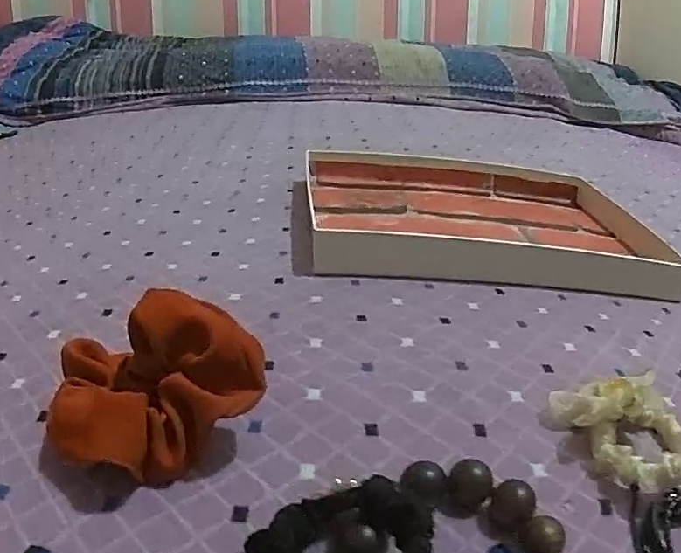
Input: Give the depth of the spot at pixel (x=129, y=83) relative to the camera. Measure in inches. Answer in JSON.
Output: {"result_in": 44.7}
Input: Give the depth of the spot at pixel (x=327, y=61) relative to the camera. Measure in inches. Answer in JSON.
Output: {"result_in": 46.2}
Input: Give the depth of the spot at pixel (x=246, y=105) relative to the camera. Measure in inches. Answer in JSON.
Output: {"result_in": 43.4}
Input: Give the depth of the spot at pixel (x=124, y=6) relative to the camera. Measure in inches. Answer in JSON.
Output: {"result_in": 63.4}
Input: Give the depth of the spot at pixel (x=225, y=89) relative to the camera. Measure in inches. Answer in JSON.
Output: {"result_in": 45.1}
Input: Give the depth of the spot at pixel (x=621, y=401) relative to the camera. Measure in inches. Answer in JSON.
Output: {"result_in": 9.0}
